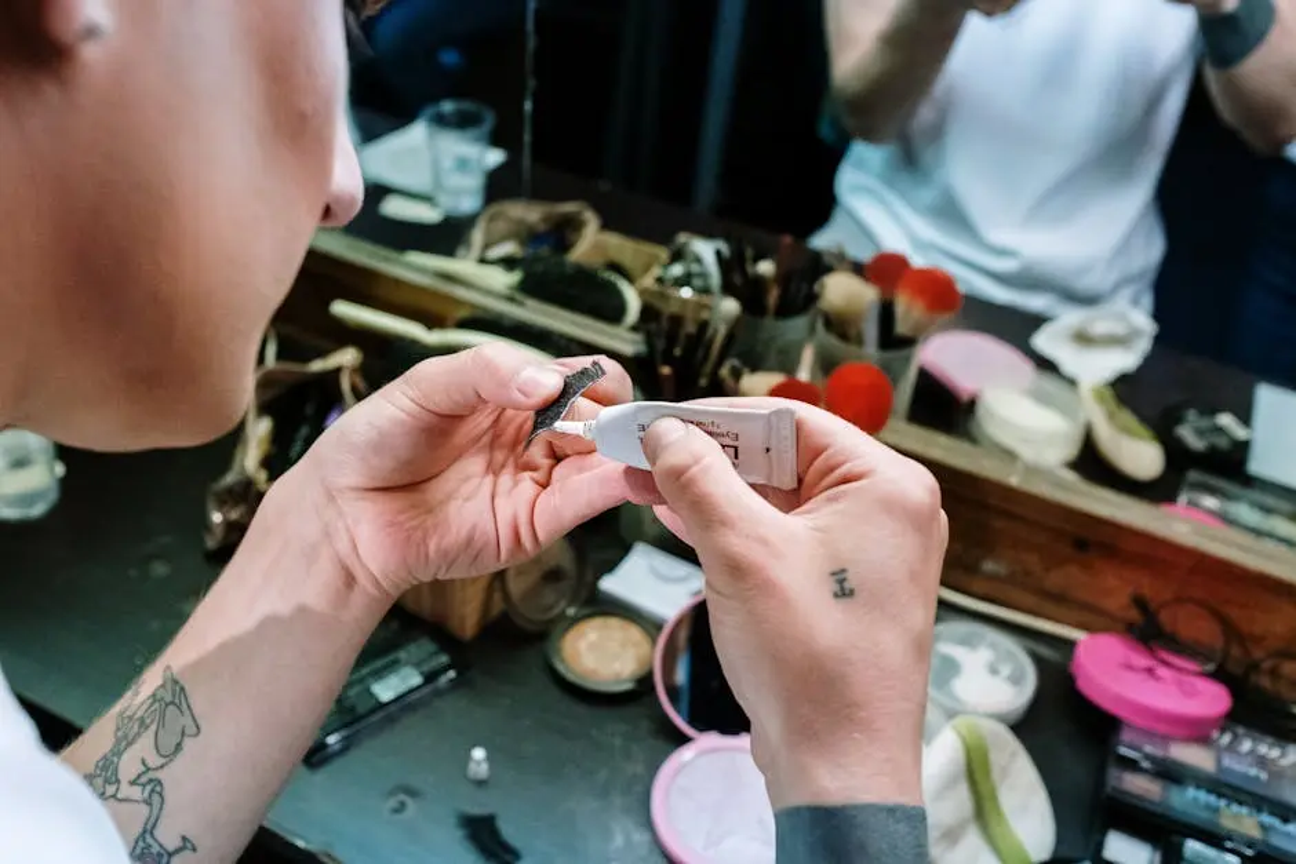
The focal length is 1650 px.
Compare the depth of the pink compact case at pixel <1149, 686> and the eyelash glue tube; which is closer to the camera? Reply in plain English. The nearer one is the eyelash glue tube.
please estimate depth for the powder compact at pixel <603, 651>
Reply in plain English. Close to 779 millimetres.
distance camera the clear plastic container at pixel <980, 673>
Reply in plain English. Looks like 779 millimetres.
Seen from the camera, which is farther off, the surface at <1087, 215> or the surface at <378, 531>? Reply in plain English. the surface at <1087, 215>
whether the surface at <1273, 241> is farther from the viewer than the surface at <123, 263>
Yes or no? yes
